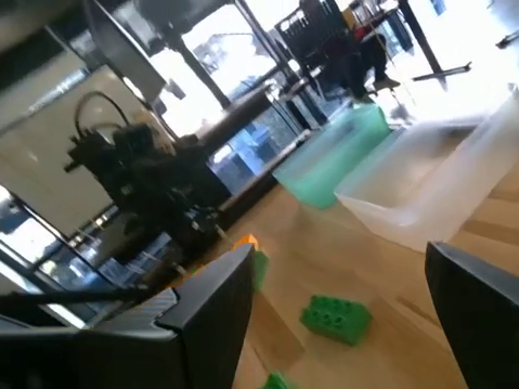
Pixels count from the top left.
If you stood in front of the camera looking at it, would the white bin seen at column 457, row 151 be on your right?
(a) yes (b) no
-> b
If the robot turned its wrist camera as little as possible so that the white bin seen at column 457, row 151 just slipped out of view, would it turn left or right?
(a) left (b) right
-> a
